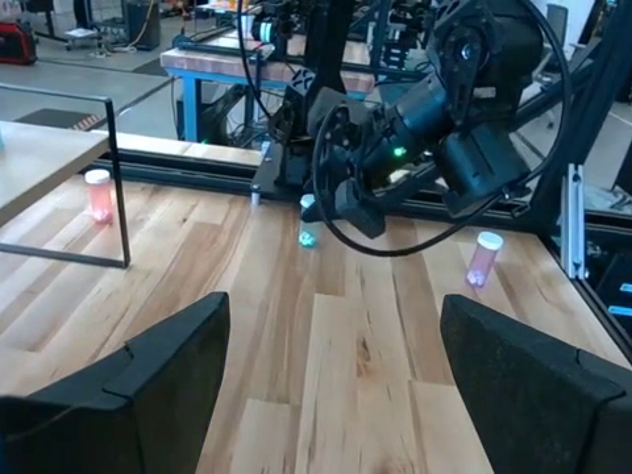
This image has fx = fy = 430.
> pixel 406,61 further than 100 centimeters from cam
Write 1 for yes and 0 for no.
1
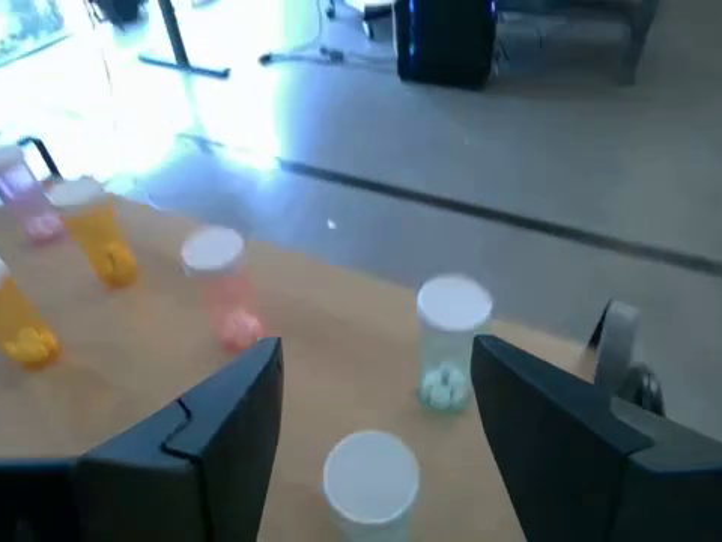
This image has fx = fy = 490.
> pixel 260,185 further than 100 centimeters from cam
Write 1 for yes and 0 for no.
1
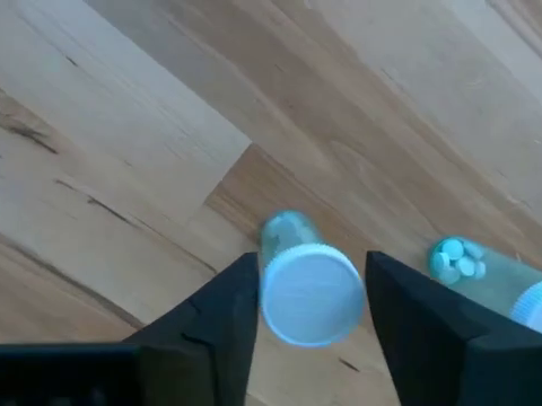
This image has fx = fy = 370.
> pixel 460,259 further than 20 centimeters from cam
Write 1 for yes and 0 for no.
0
